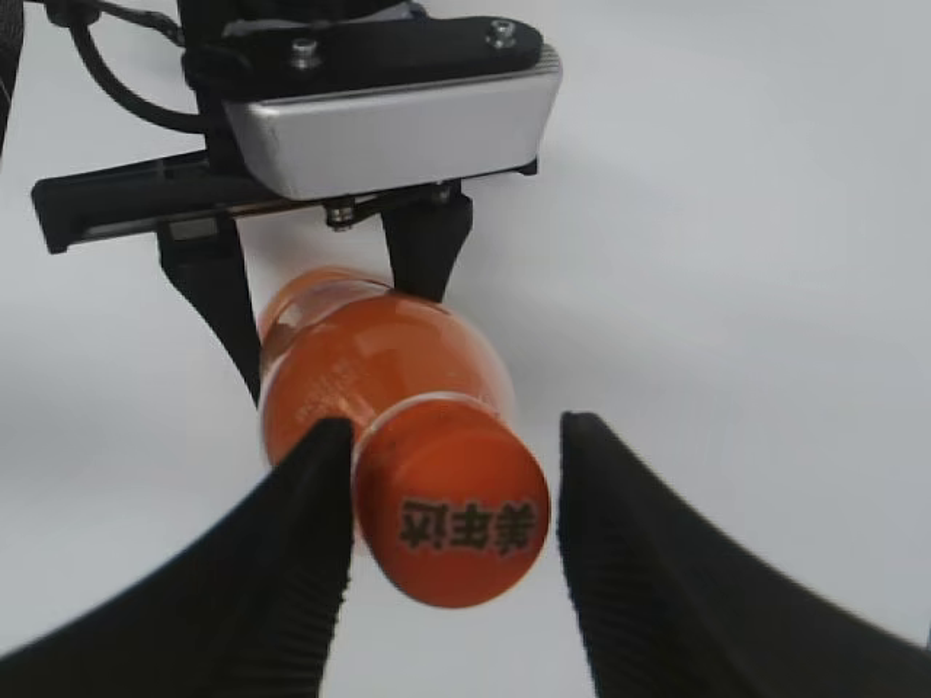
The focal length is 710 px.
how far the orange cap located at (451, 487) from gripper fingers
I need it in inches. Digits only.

0.6

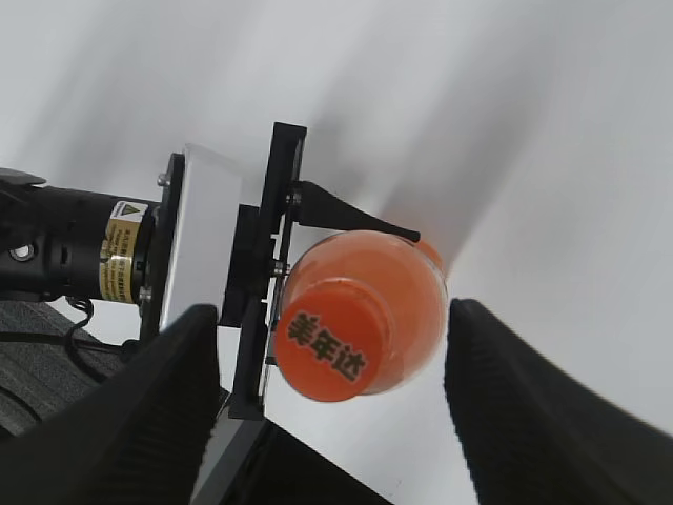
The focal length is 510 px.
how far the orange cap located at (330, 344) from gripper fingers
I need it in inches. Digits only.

0.3

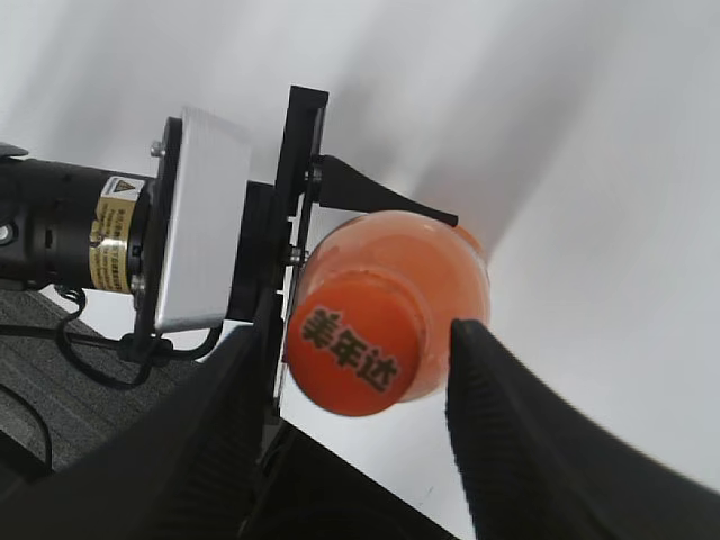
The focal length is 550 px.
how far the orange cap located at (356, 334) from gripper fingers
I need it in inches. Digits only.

0.4

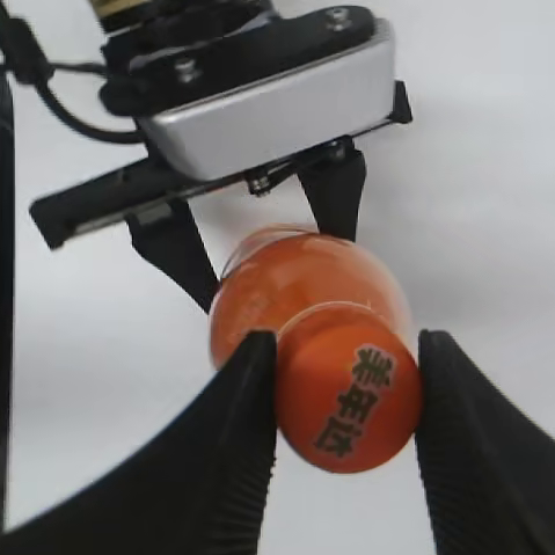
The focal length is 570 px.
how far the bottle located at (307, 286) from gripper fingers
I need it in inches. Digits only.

1.1

